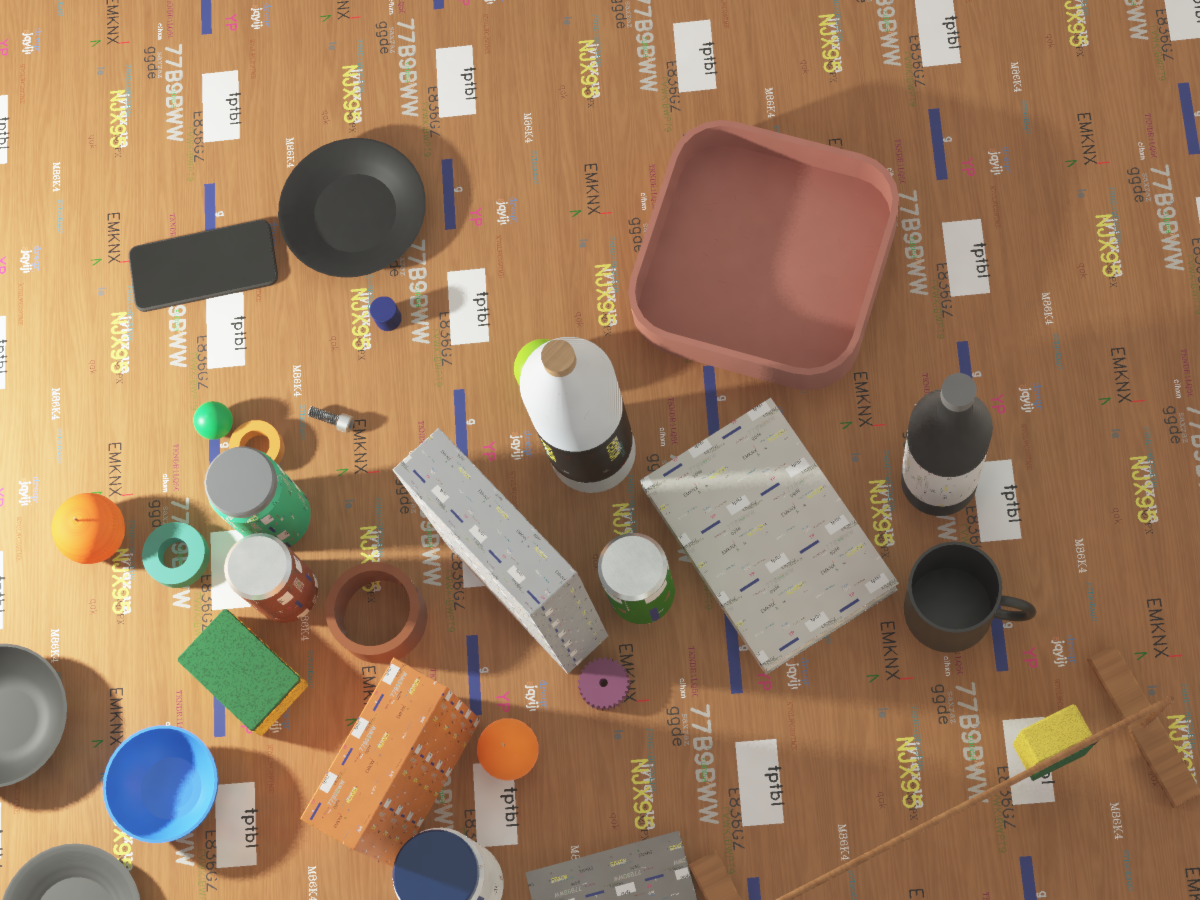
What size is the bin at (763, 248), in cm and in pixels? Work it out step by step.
True size: about 25.4 cm
Edges: (730, 370), (795, 137)
Size in the image = sqrt((795 - 730)^2 + (370 - 137)^2) = 242 px
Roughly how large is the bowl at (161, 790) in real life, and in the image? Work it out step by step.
True size: about 11.4 cm
Edges: (161, 725), (161, 842)
Size in the image = 842 - 725 = 117 px
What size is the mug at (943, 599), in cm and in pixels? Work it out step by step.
True size: about 9.8 cm
Edges: (905, 618), (999, 574)
Size in the image = sqrt((999 - 905)^2 + (618 - 574)^2) = 104 px
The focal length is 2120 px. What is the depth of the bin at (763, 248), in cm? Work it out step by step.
Depth = focal length * true size / size in the image = 2120 * 25.4 / 242 = 222.5 cm
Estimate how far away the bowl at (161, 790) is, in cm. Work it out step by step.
Depth = focal length * true size / size in the image = 2120 * 11.4 / 117 = 206.6 cm
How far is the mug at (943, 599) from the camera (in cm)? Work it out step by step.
Depth = focal length * true size / size in the image = 2120 * 9.8 / 104 = 199.8 cm
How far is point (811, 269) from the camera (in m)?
2.19
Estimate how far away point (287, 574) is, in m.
2.03
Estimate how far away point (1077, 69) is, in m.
2.23
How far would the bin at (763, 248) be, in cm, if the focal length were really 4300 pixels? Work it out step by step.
Depth = focal length * true size / size in the image = 4300 * 25.4 / 242 = 451.3 cm
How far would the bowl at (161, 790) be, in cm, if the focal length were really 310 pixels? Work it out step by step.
Depth = focal length * true size / size in the image = 310 * 11.4 / 117 = 30.2 cm
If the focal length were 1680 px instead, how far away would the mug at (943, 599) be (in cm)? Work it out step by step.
Depth = focal length * true size / size in the image = 1680 * 9.8 / 104 = 158.3 cm
